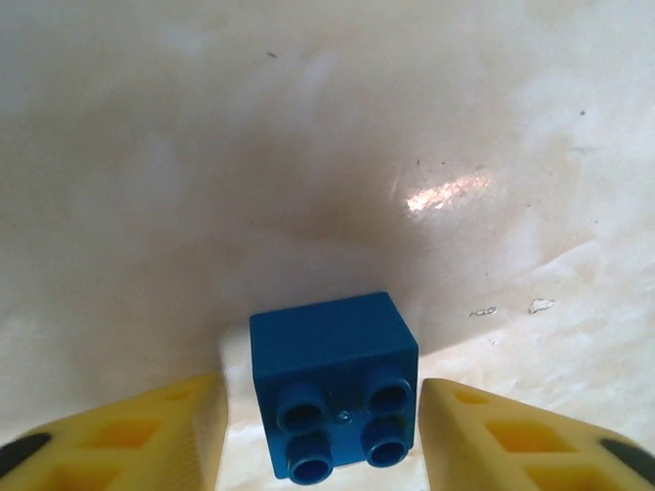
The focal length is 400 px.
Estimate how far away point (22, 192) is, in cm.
6.8
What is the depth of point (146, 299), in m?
0.08
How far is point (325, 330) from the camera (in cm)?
8.2
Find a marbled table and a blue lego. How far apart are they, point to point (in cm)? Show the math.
Marbled table: at (307, 153), depth ≈ 7.4 cm
Blue lego: at (333, 353), depth ≈ 7.6 cm
Gap across the image ≈ 3.7 cm
Depth gap = 7.6 − 7.4 = 0.2 cm
Total distance = √(gap across the image² + depth gap²) = √(3.7² + 0.2²) = 3.7 cm
